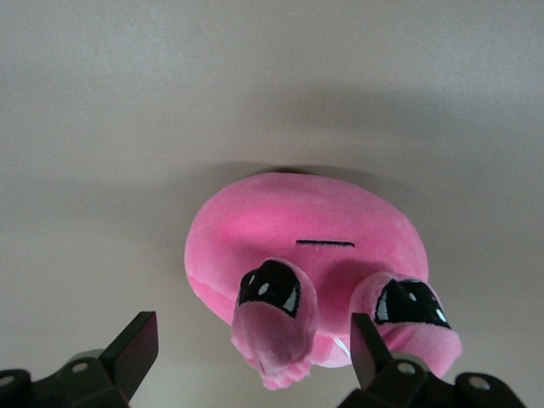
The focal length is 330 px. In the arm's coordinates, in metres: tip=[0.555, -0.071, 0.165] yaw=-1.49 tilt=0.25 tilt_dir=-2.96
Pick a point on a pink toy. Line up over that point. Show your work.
Pink toy: at (291, 252)
Where the gripper would land: (254, 311)
Error right in the image ≈ 0.025 m
Error up in the image ≈ 0.007 m
Image right, in the arm's axes = (cos(yaw), sin(yaw)) = (cos(-1.49), sin(-1.49)) = (0.081, -0.997)
Image up, in the arm's axes = (-sin(yaw), cos(yaw)) = (0.997, 0.081)
Move = error right · image right + error up · image up = 0.025 · (0.081, -0.997) + 0.007 · (0.997, 0.081) = (0.009, -0.024) m
New position = tip + move = (0.555, -0.071) + (0.009, -0.024) = (0.564, -0.095) m
Distance to move = √(0.009² + (-0.024)²) = 0.026 m
Already lined up (within 0.02 m)? 0.026 ≥ 0.02, so no
